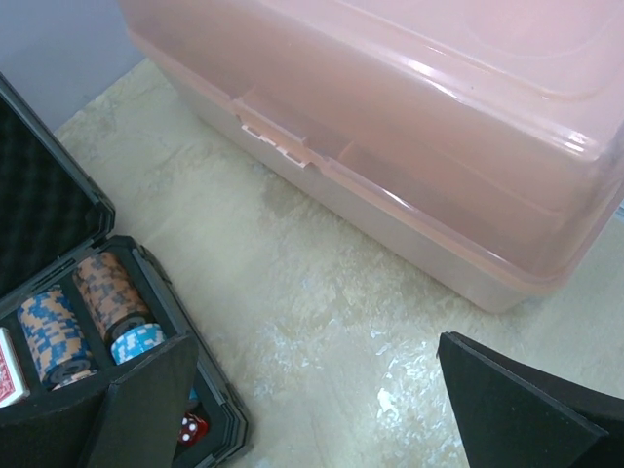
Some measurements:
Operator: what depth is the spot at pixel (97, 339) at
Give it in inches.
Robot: 13.1 in from the camera.
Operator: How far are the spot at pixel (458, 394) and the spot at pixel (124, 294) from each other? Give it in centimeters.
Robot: Approximately 28.4 cm.
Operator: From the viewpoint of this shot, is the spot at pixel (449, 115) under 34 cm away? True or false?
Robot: True
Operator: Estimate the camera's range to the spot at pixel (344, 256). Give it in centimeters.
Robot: That's 38.7 cm.
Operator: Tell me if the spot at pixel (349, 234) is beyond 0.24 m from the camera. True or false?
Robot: True
